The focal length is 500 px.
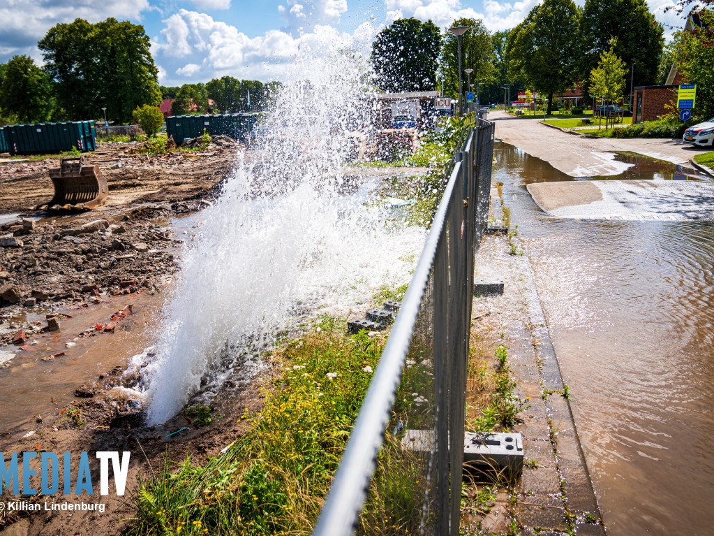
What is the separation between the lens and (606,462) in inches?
136

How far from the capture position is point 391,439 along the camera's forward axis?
3.88 feet

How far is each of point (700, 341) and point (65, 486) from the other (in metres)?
6.00

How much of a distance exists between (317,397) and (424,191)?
931 cm

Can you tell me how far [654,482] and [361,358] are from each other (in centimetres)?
244

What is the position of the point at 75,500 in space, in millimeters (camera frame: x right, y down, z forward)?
(-2072, 1709, 3732)

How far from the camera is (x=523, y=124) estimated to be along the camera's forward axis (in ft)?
159

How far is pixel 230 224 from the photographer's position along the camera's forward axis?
9.87 meters

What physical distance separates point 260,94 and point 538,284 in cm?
1461

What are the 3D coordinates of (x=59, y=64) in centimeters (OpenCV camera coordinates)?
(-4097, -2802, 6985)

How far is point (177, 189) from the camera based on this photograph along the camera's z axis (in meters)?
20.6

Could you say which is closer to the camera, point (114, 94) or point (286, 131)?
point (286, 131)

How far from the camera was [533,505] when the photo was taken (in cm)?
303

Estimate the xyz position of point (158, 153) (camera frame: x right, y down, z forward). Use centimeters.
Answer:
(-1435, -827, 3637)

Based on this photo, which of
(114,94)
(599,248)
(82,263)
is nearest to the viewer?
(599,248)

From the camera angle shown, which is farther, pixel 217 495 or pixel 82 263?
pixel 82 263

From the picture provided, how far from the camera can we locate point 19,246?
38.9ft

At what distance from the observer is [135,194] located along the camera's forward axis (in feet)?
65.6

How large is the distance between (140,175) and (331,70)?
13436 millimetres

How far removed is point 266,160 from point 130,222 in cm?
1347

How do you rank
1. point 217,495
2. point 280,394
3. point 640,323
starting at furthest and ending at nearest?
point 640,323
point 280,394
point 217,495

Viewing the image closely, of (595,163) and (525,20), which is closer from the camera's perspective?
(595,163)

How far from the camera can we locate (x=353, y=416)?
3760 millimetres
